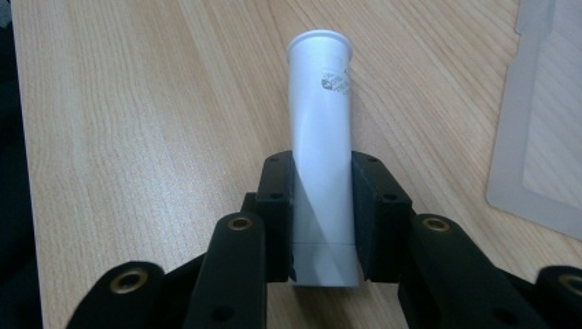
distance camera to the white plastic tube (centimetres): 8.9
